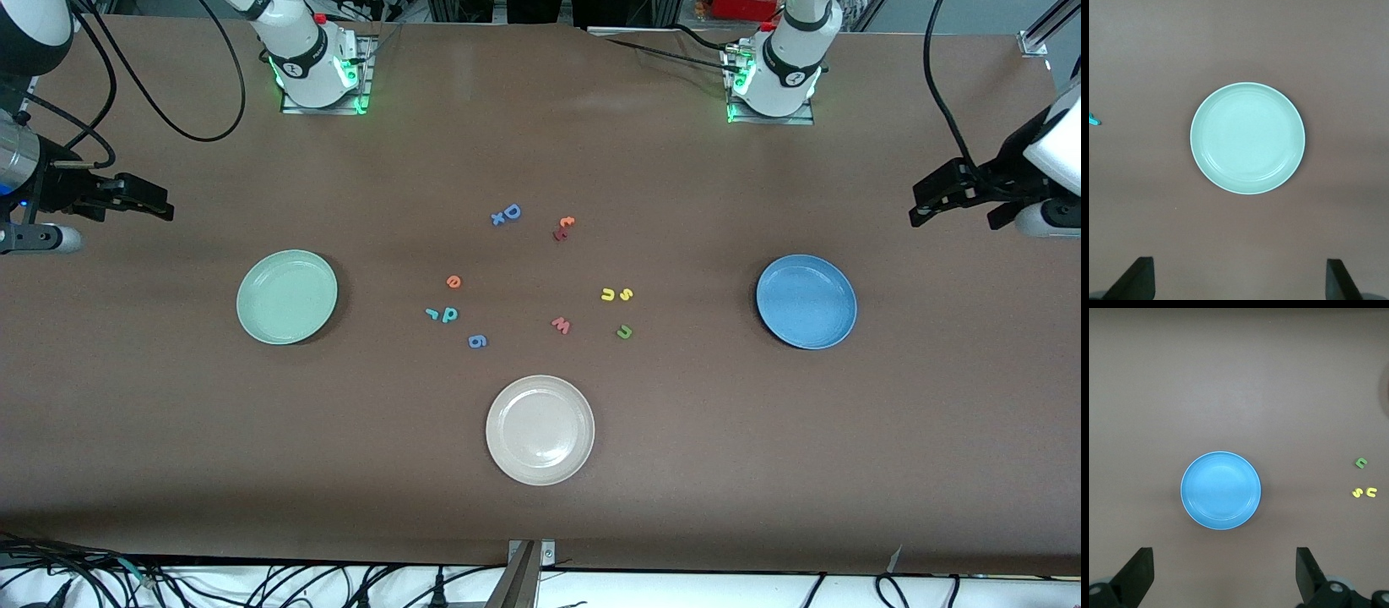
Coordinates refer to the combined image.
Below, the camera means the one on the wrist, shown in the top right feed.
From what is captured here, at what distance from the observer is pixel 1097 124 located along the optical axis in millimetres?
553

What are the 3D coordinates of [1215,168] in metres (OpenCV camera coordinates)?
(-0.042, 0.033, 0.541)

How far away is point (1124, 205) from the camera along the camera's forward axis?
594 mm

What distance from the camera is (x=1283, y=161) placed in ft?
1.716

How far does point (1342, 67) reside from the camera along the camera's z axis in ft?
1.582

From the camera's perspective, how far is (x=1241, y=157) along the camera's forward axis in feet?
1.758

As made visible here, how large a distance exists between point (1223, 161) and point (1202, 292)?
303 millimetres

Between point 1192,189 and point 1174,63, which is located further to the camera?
point 1192,189

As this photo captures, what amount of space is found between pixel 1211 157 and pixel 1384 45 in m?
0.352

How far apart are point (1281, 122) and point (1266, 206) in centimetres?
16.8

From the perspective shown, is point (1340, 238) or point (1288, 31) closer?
point (1288, 31)

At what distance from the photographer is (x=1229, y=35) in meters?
0.492

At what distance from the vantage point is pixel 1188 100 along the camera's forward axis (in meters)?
0.526

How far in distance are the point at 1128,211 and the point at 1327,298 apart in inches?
20.84

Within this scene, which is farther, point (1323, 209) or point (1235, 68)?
point (1323, 209)

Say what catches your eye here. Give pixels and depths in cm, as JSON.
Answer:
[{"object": "green plate", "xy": [1247, 137], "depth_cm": 52.5}]

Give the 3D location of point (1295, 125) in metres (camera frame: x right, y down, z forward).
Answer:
(0.098, -0.041, 0.499)

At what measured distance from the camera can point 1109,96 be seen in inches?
21.29
